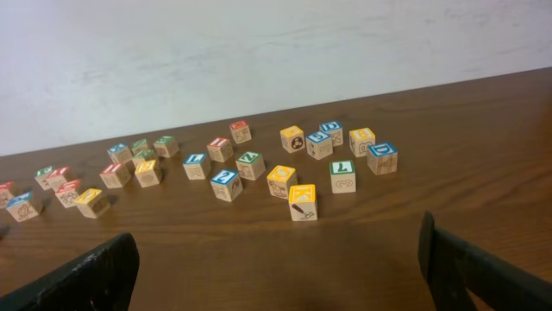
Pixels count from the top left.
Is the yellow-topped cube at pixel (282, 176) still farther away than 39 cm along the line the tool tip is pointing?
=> no
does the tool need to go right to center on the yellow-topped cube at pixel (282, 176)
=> yes
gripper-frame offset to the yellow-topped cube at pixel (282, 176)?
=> 1.0 cm to the right, 10.6 cm down and 24.6 cm forward
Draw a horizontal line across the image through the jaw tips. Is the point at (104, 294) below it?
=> yes
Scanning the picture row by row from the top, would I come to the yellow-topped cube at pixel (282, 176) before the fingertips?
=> yes
